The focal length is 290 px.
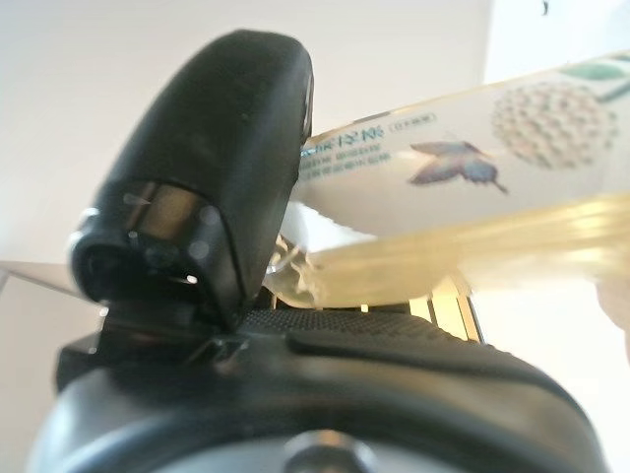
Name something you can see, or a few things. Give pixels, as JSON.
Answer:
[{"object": "bottle", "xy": [472, 188]}]

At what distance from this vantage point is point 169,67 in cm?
23.2
